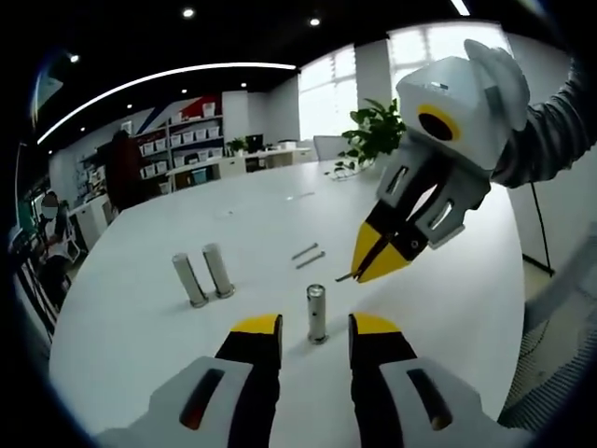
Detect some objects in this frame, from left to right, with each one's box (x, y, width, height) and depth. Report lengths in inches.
- shelving unit: [133, 115, 91, 65]; 140.1 in
- white storage bin: [156, 161, 12, 13]; 143.3 in
- white storage bin: [170, 134, 11, 13]; 143.4 in
- silver metal cylinder: [173, 253, 35, 55]; 6.8 in
- white storage bin: [195, 129, 12, 12]; 157.5 in
- silver metal cylinder: [202, 244, 33, 55]; 8.2 in
- white storage bin: [202, 103, 13, 15]; 154.3 in
- white storage bin: [207, 126, 12, 12]; 165.3 in
- green potted plant: [227, 137, 21, 18]; 118.4 in
- black computer monitor: [246, 134, 18, 19]; 137.0 in
- silver metal cylinder: [307, 284, 20, 60]; 5.3 in
- white chair: [313, 135, 38, 26]; 55.3 in
- green potted plant: [334, 99, 72, 73]; 28.0 in

